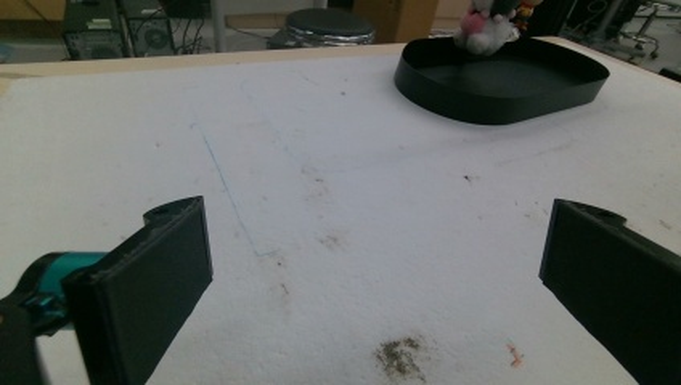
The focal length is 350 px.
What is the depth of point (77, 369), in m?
0.127
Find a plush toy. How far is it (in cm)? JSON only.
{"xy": [482, 28], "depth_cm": 43.0}
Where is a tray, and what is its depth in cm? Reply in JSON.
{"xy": [497, 100], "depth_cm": 33.1}
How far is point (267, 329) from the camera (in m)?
0.158
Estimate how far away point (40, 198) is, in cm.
20.3
